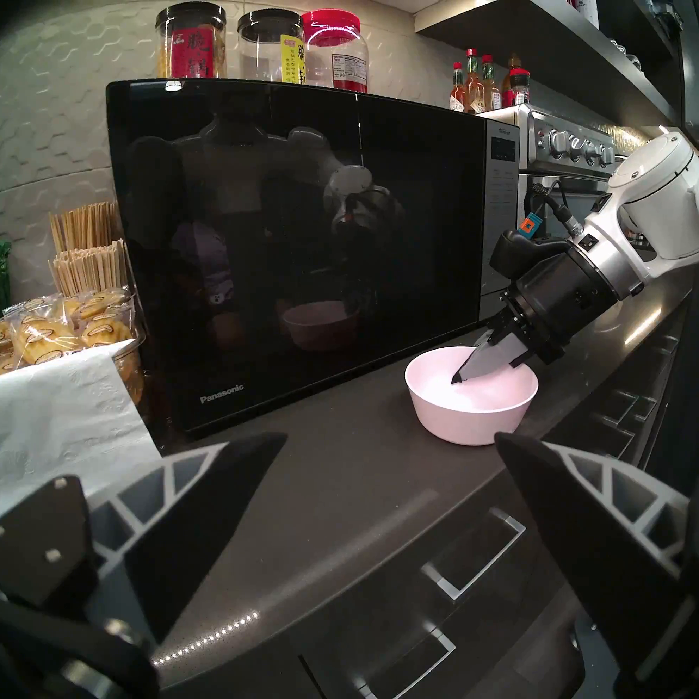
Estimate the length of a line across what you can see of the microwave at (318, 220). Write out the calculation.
Physical span ≈ 29.9 cm
Opposite edges: (311, 86), (327, 385)
Span in the image = √((327 − 311)² + (385 − 86)²) = 299 px
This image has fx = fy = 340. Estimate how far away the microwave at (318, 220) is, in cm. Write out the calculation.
Distance from the camera = focal length × physical span / span in the image = 340 × 29.9 / 299 = 34.0 cm
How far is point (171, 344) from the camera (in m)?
0.272
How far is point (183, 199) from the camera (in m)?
0.248
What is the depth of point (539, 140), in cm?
51.3
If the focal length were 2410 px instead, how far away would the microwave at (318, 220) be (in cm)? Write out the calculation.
Distance from the camera = focal length × physical span / span in the image = 2410 × 29.9 / 299 = 241.0 cm
